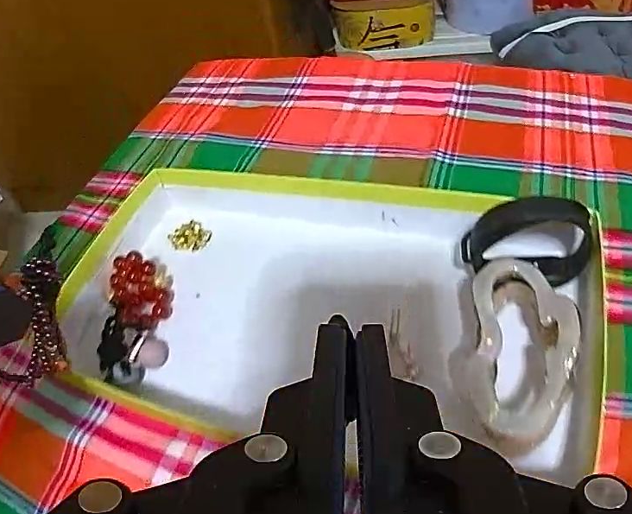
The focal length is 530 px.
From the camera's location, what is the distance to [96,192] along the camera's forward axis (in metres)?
0.39

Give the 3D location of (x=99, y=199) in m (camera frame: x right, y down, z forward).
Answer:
(-0.168, -0.041, 0.388)

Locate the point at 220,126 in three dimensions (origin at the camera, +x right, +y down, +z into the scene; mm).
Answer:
(-79, -105, 420)

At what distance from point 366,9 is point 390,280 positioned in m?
0.80

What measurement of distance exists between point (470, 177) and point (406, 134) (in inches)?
2.56

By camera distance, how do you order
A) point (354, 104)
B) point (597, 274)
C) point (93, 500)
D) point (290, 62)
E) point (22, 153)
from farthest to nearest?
point (22, 153)
point (290, 62)
point (354, 104)
point (597, 274)
point (93, 500)

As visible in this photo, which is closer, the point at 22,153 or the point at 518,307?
the point at 518,307

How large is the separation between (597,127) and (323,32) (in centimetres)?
73.3

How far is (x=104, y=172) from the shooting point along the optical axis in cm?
41.3

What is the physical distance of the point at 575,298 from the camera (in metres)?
0.25

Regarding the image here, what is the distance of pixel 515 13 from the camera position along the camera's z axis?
94.7cm

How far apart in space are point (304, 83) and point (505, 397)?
1.036 ft

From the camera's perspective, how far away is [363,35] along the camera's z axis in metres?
0.95

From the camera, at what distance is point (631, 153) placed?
0.31m

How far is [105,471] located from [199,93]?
1.121ft

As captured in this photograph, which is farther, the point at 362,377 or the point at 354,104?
the point at 354,104

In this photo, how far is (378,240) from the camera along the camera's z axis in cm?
30.6

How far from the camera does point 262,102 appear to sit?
432 millimetres

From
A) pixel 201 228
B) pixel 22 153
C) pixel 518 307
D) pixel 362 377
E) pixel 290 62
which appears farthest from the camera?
pixel 22 153

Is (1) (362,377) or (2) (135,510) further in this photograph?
(1) (362,377)

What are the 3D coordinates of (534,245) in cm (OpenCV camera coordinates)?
(12.0, -0.5, 27.5)

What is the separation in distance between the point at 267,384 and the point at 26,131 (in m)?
1.01

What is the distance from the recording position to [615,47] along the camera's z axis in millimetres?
752
